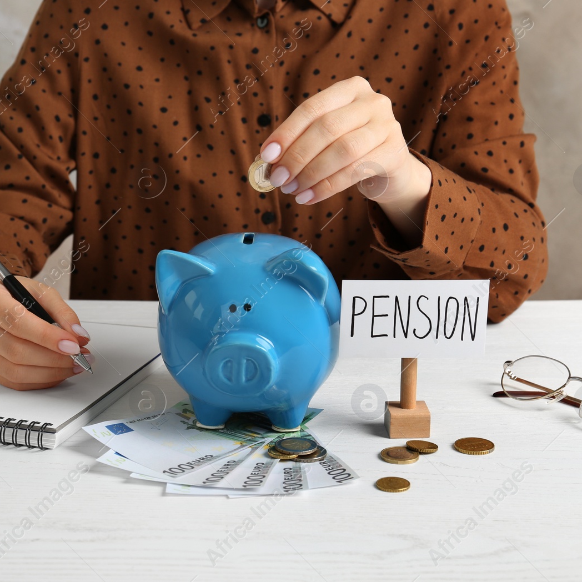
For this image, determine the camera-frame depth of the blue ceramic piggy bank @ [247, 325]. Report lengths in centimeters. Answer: 60.5
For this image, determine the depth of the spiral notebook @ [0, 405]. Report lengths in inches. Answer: 27.2
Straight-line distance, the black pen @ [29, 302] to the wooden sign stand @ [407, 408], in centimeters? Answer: 29.6
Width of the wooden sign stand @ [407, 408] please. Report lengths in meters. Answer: 0.029
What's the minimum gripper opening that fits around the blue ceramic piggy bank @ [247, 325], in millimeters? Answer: 133
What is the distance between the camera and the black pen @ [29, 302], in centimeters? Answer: 73.7
